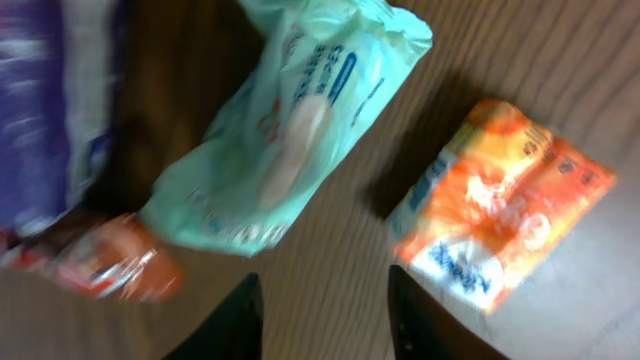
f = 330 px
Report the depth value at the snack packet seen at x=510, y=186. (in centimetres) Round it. 13 centimetres
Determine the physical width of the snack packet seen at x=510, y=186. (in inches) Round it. 2 inches
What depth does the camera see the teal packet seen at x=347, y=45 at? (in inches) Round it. 4 inches
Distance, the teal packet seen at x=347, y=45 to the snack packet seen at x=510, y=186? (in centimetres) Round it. 8 centimetres
